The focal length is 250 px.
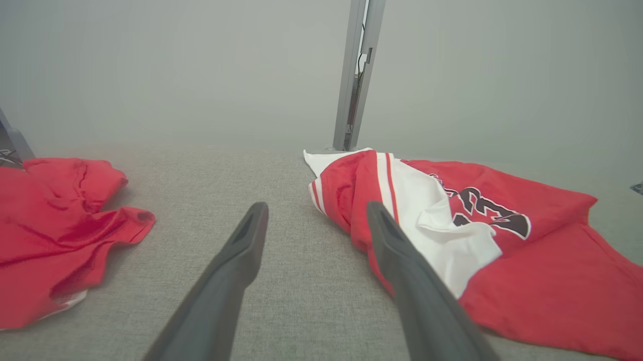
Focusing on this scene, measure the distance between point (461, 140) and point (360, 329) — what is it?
70.4 centimetres

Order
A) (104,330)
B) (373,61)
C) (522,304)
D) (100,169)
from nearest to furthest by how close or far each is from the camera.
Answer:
(104,330) < (522,304) < (100,169) < (373,61)

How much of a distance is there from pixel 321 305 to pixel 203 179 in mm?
216

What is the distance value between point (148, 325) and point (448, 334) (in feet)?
0.629

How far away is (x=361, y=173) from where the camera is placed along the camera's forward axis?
9.26 inches

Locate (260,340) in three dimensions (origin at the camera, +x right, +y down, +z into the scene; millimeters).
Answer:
(-40, 99, 162)

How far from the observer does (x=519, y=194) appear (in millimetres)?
311

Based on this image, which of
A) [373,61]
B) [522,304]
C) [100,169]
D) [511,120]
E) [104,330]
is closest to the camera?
[104,330]

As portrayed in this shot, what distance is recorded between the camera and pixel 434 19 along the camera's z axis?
1.792ft

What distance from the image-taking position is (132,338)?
15.6cm

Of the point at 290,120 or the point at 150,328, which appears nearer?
the point at 150,328

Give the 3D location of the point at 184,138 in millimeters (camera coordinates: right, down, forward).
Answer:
(-392, -152, 706)

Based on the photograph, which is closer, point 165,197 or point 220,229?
point 220,229

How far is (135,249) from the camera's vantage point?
21.0cm

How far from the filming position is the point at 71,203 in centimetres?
20.4

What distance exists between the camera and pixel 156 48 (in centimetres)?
57.5

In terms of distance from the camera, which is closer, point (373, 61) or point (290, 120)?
point (373, 61)

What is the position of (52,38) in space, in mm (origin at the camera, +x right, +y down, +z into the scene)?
(-654, -373, 556)

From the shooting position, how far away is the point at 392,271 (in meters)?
0.078

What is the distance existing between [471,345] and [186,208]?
0.271 meters

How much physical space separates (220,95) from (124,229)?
51.1 cm

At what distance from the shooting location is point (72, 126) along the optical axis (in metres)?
0.692

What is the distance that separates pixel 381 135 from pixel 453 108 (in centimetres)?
20.0
